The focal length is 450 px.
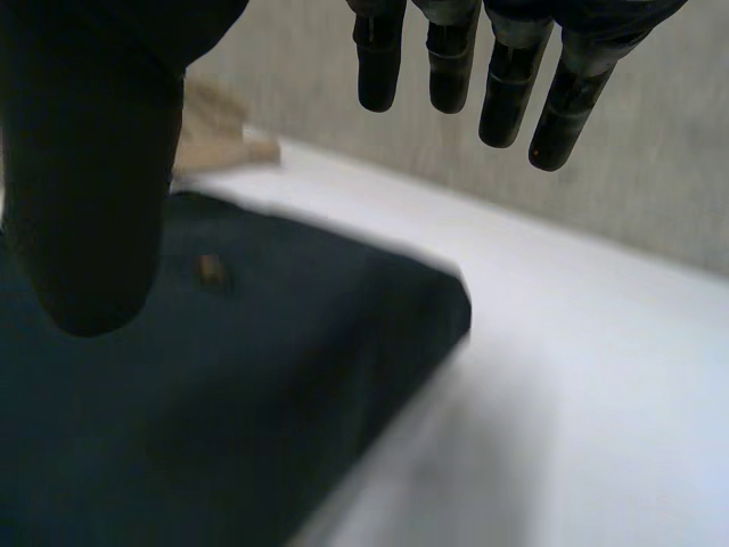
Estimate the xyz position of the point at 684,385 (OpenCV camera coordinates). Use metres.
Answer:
(0.228, 0.082, 0.313)

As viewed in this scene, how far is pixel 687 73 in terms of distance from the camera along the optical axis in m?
0.502

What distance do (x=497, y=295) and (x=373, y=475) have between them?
22.7 cm

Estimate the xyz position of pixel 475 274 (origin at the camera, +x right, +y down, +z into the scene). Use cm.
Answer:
(10.8, 0.4, 42.3)

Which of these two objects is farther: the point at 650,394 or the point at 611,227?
the point at 611,227

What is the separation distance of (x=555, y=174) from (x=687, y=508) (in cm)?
47.1

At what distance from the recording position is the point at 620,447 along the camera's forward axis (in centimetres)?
24.8

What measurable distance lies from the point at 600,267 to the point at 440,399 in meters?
0.343

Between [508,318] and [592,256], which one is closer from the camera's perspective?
[508,318]

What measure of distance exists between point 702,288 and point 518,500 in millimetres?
443

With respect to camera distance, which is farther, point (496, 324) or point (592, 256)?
point (592, 256)

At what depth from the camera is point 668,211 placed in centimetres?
55.2

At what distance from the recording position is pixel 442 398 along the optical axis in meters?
0.261

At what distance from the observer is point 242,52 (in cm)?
81.3

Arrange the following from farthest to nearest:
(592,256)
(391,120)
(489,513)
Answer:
(391,120) > (592,256) > (489,513)

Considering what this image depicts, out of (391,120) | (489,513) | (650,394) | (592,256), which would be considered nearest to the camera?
(489,513)

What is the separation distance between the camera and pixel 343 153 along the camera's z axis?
770 millimetres

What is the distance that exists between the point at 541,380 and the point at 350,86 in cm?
58.3

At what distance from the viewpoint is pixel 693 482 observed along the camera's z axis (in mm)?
234

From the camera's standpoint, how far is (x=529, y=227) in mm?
603

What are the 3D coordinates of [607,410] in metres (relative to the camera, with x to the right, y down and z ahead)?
(0.152, 0.087, 0.274)

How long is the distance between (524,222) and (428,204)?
5.31 inches

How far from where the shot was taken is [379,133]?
0.723 m
